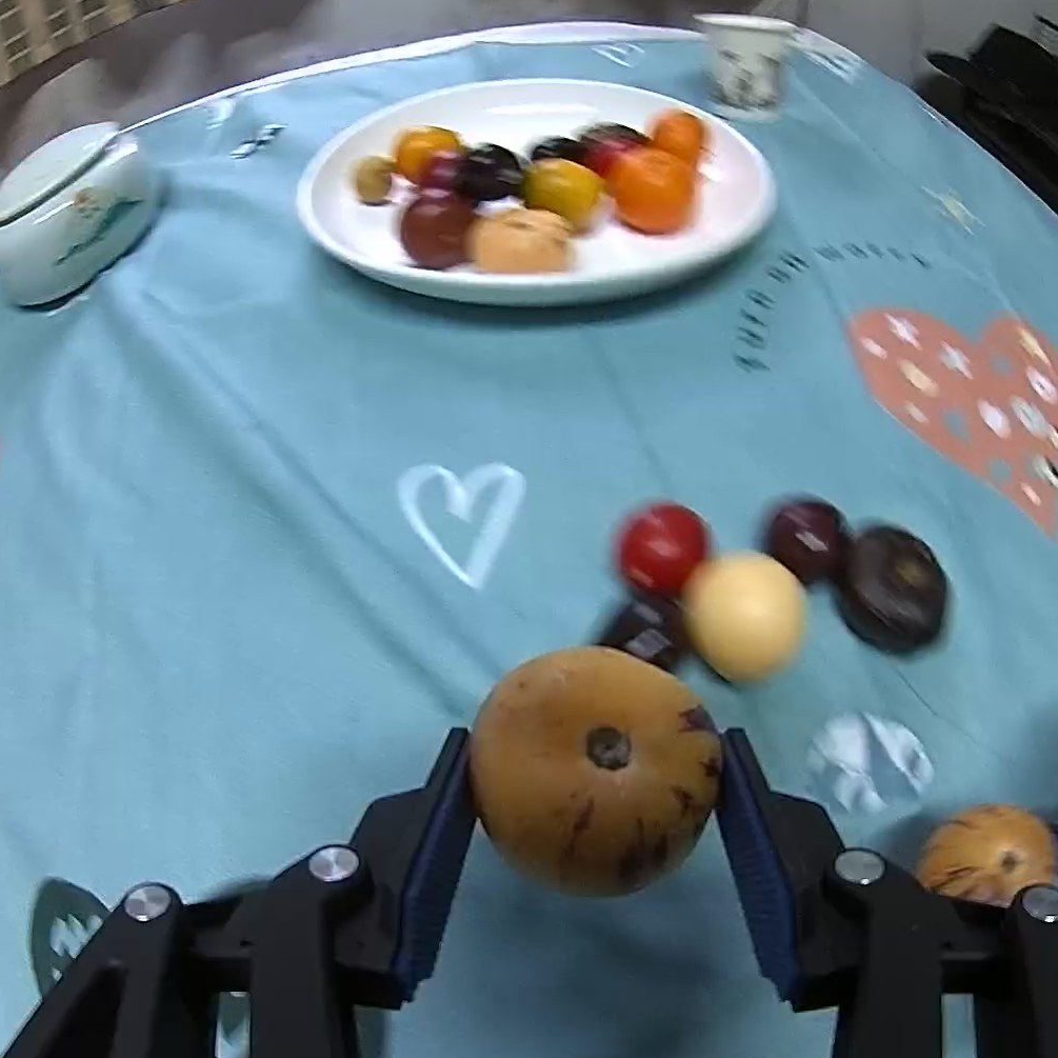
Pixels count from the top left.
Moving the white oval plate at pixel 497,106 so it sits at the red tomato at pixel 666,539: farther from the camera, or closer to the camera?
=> closer
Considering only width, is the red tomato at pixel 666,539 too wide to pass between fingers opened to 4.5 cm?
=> no
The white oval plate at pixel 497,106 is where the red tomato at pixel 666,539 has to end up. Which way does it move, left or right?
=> left
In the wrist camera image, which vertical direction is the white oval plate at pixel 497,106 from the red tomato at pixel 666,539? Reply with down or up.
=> up
